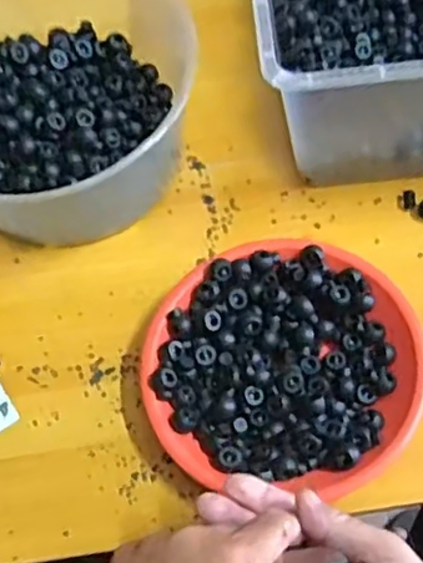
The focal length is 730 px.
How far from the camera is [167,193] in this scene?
0.609m

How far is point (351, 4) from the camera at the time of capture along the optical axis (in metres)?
0.637

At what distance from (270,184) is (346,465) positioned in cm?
24.2

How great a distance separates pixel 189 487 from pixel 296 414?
0.090 metres

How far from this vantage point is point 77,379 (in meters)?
0.547

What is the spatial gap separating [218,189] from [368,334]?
0.178m

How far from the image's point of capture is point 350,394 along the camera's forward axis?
0.497 metres

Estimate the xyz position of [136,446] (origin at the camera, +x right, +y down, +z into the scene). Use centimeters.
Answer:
(-5.3, 11.8, 51.8)

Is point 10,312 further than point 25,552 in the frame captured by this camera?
Yes

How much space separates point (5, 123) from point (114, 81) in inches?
3.58

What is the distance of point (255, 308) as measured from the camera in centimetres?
53.0

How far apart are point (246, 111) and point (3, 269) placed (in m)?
0.236

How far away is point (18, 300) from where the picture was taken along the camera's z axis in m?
0.585

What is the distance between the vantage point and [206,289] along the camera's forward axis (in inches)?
21.02

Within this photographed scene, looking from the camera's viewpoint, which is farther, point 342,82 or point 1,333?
point 1,333

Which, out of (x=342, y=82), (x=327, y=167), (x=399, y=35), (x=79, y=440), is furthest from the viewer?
(x=399, y=35)

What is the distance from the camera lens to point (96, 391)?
0.542 meters

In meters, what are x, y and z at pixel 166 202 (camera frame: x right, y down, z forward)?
(-0.035, -0.061, 0.608)

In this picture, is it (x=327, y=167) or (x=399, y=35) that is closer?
(x=327, y=167)

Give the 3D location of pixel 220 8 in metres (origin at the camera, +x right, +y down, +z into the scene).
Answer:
(0.010, -0.235, 0.677)

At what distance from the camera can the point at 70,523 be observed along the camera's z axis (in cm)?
49.7

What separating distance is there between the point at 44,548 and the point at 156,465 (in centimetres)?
9.2

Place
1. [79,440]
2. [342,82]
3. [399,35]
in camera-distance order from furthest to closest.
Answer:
[399,35] → [79,440] → [342,82]
